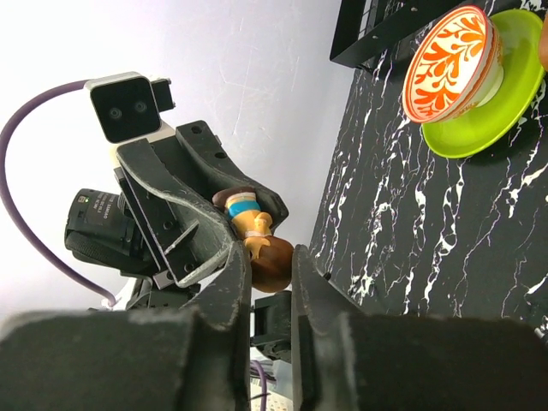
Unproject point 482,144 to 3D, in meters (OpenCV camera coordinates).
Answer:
(0.201, -0.063, 0.325)

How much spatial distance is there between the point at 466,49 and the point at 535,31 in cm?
6.8

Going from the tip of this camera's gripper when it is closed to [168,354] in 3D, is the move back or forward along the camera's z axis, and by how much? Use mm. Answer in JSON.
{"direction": "back", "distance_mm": 114}

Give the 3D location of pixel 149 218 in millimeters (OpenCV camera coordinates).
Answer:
(-81, 6, 211)

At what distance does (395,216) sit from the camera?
466 millimetres

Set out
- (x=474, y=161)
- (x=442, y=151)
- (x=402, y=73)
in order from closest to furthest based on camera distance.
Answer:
(x=474, y=161) → (x=442, y=151) → (x=402, y=73)

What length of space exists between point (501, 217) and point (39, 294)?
32.47 inches

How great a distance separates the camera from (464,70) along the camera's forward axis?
36.4 centimetres

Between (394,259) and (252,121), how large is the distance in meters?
0.43

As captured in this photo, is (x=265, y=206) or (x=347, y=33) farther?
(x=347, y=33)

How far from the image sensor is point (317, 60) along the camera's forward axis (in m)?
0.72

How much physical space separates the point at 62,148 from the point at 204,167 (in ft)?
1.93

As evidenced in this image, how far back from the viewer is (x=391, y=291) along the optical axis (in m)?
0.44

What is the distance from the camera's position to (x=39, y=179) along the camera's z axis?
2.145 ft

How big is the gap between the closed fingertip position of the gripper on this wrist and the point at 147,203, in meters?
0.11

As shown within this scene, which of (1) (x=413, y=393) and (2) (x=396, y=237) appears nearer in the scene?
(1) (x=413, y=393)

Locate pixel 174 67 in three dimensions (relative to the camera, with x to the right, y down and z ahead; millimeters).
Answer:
(-206, -283, 665)

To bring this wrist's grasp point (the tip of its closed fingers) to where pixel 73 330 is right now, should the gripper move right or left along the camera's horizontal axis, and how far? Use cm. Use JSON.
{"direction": "left", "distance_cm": 1.9}

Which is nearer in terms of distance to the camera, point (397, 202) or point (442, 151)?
point (442, 151)

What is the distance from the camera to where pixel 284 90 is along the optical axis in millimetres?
720

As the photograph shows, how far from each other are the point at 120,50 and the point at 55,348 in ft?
2.43

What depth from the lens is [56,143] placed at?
649mm

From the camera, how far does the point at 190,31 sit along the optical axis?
660 mm

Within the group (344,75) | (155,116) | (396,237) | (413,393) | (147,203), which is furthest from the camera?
(344,75)

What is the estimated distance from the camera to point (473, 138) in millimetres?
347

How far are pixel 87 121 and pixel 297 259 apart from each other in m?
0.68

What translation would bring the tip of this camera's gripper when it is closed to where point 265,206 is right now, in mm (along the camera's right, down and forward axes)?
(-4, -20, 11)
